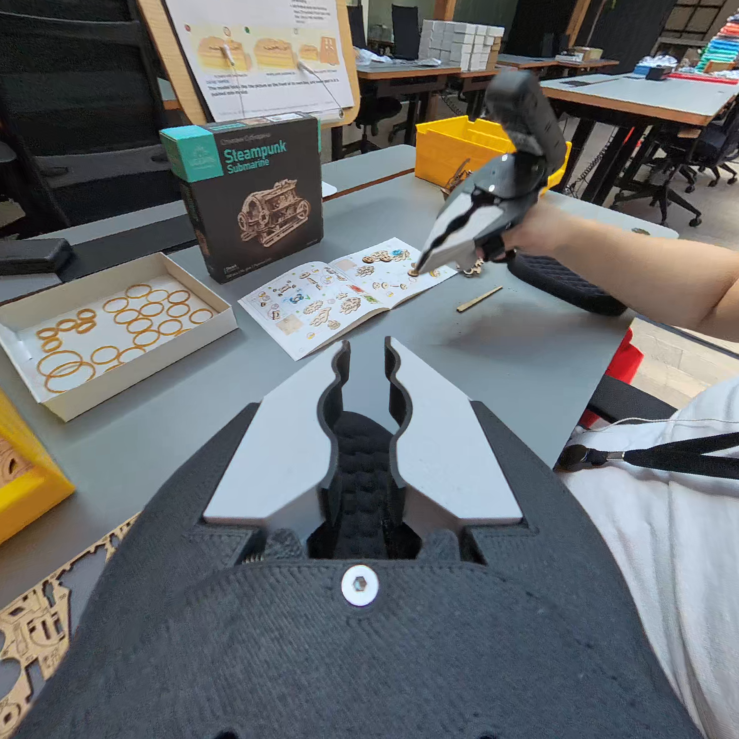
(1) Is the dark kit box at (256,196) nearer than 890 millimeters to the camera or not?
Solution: yes
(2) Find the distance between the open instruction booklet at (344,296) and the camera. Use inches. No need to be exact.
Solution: The depth is 16 inches.
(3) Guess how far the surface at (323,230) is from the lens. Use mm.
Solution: Close to 564 millimeters.
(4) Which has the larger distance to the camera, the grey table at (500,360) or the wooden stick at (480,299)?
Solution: The wooden stick sits farther back.
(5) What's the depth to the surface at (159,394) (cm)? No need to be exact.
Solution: About 31 centimeters from the camera.
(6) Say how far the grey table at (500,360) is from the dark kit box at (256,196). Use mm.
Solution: My estimate is 375 millimeters.
